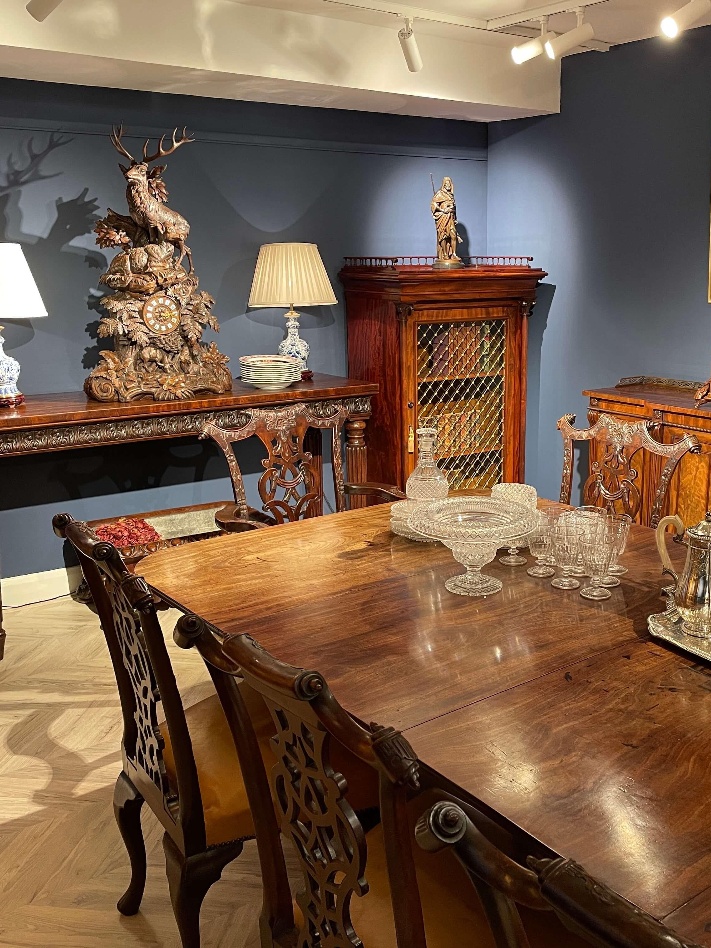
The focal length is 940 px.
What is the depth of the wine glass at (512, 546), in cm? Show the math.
Endpoints: (513, 482), (518, 566)
True size ≈ 25.0 cm
Size in pixels = √((518 - 513)² + (566 - 482)²) = 84 px
Depth = focal length × true size / size in pixels = 940 × 25.0 / 84 = 279.8 cm
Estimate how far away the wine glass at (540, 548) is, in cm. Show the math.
Endpoints: (543, 511), (540, 578)
True size ≈ 17.1 cm
Size in pixels = √((543 - 540)² + (578 - 511)²) = 67 px
Depth = focal length × true size / size in pixels = 940 × 17.1 / 67 = 239.9 cm
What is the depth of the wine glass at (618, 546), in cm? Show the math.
Endpoints: (619, 514), (614, 586)
True size ≈ 17.1 cm
Size in pixels = √((619 - 614)² + (586 - 514)²) = 72 px
Depth = focal length × true size / size in pixels = 940 × 17.1 / 72 = 223.3 cm
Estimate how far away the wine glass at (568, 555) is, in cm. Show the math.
Endpoints: (568, 511), (565, 589)
True size ≈ 18.5 cm
Size in pixels = √((568 - 565)² + (589 - 511)²) = 78 px
Depth = focal length × true size / size in pixels = 940 × 18.5 / 78 = 222.9 cm
